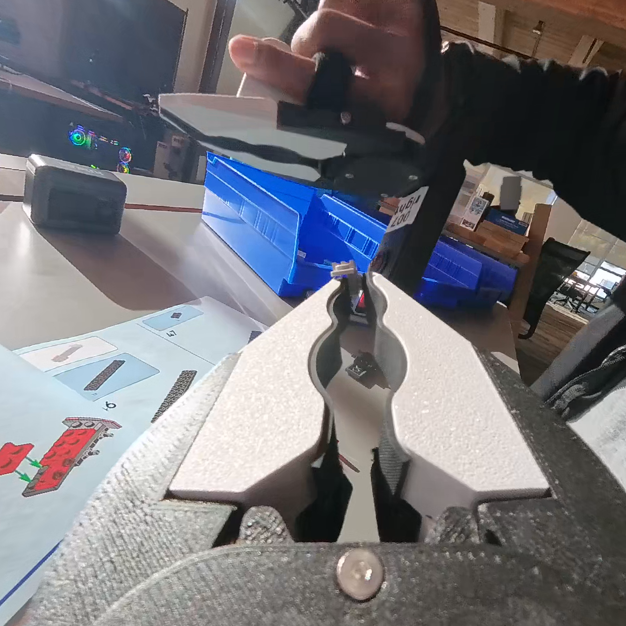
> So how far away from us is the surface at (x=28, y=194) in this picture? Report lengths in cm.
40.2 centimetres
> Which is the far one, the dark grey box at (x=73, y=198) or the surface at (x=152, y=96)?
The surface at (x=152, y=96)
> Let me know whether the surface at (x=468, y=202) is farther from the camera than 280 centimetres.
No
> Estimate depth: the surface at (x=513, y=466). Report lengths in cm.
6.3 centimetres
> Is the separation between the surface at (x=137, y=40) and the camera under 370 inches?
Yes
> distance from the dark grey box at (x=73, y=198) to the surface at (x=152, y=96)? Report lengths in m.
4.040 metres
